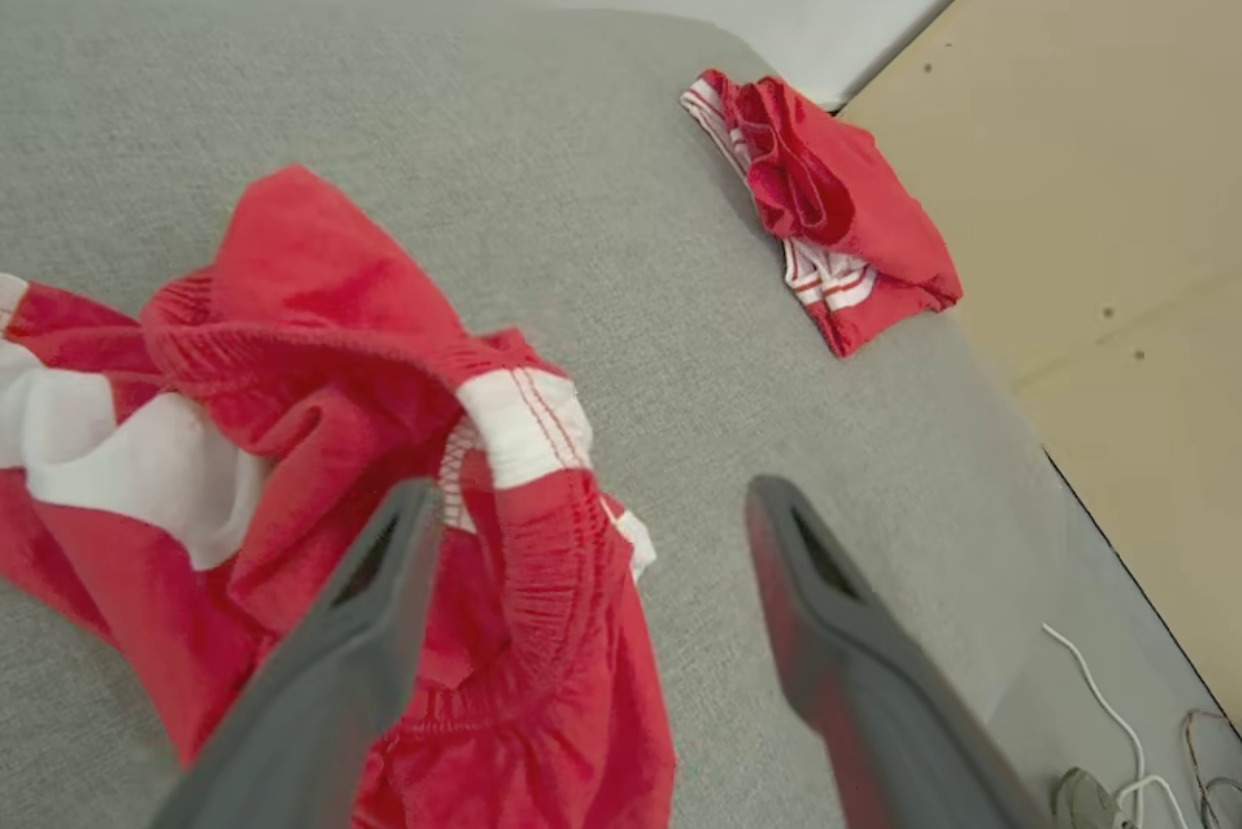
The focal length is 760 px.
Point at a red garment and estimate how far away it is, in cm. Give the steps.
Pixel: (874, 276)
Edges: (746, 83), (903, 318)
Size in the image = √((903 − 746)² + (318 − 83)²) = 283 px
True size ≈ 17.6 cm
Depth = focal length × true size / size in the image = 760 × 17.6 / 283 = 47.3 cm
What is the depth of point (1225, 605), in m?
1.27
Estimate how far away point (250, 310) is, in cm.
16.4
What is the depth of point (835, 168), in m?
0.43
